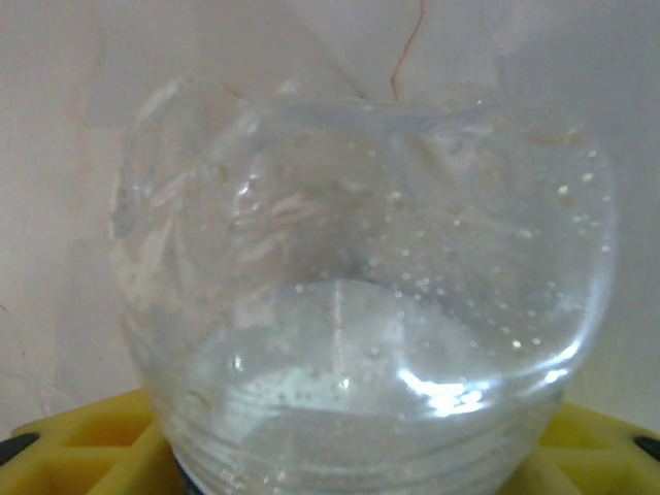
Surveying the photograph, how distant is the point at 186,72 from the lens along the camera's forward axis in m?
0.108

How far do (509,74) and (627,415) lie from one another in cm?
7.2

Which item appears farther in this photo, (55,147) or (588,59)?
(55,147)

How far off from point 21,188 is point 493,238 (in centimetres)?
18.2

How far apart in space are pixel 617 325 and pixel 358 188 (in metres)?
0.057

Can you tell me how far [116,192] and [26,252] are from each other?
8.1 cm

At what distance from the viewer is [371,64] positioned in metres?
0.084

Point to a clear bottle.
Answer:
(360,308)

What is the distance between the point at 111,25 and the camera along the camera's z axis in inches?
4.52

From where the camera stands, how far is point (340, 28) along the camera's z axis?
8.5 cm

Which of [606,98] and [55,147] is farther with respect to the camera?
[55,147]

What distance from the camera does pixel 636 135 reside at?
2.66 inches

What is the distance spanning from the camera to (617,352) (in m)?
0.079

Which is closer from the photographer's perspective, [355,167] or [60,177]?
[355,167]

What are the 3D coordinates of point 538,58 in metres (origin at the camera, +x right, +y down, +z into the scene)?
(0.037, -0.033, 0.071)

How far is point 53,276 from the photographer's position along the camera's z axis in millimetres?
175

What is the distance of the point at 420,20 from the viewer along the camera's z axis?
7.7 cm

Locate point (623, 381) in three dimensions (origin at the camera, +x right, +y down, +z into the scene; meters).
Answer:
(0.059, 0.027, 0.080)
